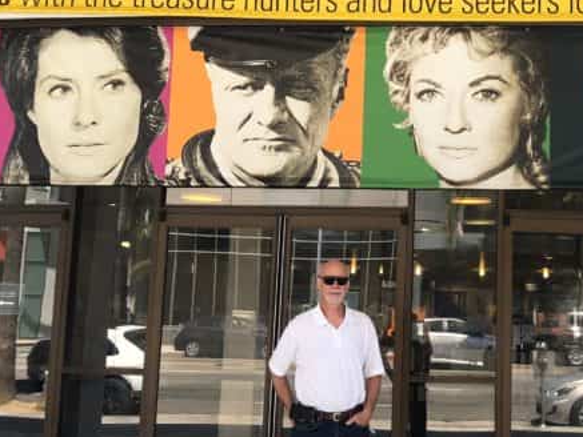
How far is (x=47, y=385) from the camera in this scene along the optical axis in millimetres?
7948

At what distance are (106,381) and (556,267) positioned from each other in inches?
139

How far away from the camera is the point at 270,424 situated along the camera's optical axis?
7508mm

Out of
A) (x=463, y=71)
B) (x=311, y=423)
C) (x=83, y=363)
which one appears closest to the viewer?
(x=311, y=423)

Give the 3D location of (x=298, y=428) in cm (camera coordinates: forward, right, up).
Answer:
(566, 5, -117)

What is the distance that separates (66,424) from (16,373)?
1.92 ft

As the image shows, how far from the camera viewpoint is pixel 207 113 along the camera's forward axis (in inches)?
274

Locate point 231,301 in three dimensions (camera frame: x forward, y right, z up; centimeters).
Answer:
(765, -44, -62)

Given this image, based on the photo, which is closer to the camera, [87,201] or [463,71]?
[463,71]

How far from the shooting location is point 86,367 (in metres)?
7.94

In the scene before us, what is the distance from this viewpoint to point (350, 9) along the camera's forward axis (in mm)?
6550

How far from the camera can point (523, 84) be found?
654 cm

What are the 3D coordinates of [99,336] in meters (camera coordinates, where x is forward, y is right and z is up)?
(7.97, -1.45, -0.89)

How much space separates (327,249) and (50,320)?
2.24 metres

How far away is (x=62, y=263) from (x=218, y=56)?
84.5 inches

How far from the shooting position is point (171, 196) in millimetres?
7787

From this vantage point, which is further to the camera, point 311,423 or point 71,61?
point 71,61

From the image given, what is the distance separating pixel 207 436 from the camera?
767 centimetres

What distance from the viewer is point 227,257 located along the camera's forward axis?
25.2 feet

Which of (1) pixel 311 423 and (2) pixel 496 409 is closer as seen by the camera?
(1) pixel 311 423

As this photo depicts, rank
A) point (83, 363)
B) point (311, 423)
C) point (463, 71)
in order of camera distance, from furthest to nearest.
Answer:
point (83, 363), point (463, 71), point (311, 423)

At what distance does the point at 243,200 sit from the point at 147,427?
181 cm

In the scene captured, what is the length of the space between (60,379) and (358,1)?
3689 mm
